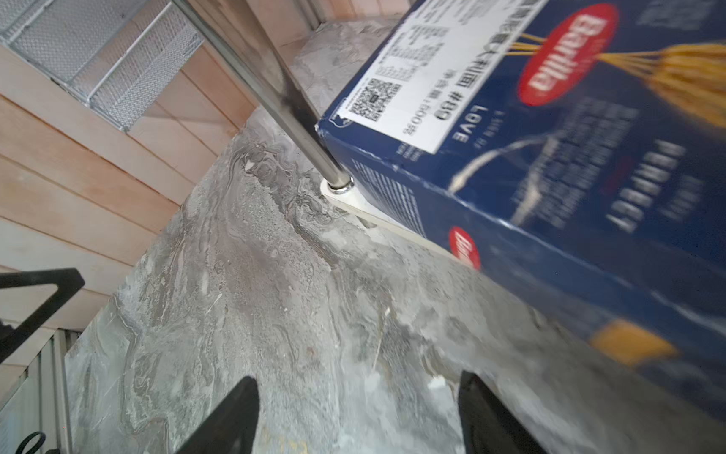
closer one? point column 663, row 284 / point column 82, row 135
=> It looks like point column 663, row 284 is nearer.
How far from the camera would you say point column 534, row 427 is?
=> Around 17.2 centimetres.
What's the distance from my viewpoint to point column 194, row 331?
=> Somewhere near 33.0 centimetres.
How far away from the viewer does point column 89, row 124 sit?
=> Point column 89, row 124 sits about 42.2 centimetres away.
Quick one: depth of point column 137, row 131?
=> It's 46.5 centimetres away.
How much distance separates the camera from point column 371, row 342?
=> It's 23.5 centimetres away.
